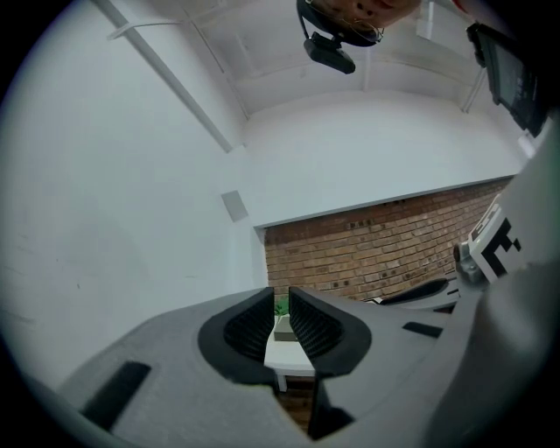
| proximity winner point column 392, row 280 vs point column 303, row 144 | Point column 392, row 280. |
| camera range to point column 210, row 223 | 76.8 centimetres. |
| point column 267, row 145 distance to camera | 122.9 centimetres. |
